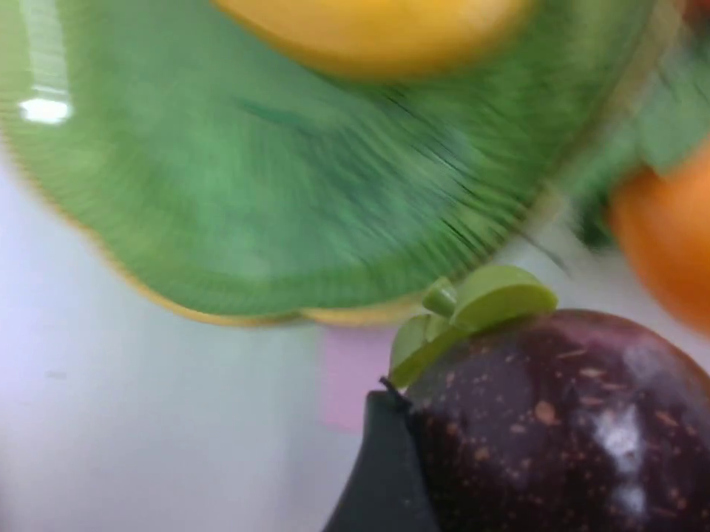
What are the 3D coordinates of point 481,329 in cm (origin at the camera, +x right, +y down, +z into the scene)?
(2.2, 1.1, 11.6)

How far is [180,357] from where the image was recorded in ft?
0.888

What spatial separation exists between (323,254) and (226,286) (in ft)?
0.112

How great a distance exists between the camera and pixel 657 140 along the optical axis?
16.2cm

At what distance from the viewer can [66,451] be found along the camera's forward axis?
29.3 cm

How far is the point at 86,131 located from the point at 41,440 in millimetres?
146

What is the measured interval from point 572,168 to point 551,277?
37 millimetres

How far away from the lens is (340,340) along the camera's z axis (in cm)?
21.6

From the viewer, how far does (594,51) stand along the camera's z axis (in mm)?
185

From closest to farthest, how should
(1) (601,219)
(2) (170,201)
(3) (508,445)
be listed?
(3) (508,445) → (1) (601,219) → (2) (170,201)

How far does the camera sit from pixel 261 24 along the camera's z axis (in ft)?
0.685

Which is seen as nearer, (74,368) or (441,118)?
(441,118)

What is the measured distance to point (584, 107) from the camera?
0.183 metres

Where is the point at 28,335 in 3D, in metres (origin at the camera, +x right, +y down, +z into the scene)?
(-0.151, 0.032, 0.302)

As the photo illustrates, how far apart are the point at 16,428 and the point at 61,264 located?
82mm

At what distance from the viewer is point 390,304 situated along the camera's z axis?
0.198 metres

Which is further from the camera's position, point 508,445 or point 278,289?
point 278,289

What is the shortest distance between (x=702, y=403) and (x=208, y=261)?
0.540 feet

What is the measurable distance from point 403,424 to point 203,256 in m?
0.145

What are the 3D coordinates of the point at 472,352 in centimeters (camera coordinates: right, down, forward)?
(1.9, 1.4, 10.7)

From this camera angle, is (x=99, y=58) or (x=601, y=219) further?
(x=99, y=58)

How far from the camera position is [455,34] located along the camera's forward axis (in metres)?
0.191

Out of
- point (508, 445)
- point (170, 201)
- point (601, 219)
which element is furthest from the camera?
point (170, 201)
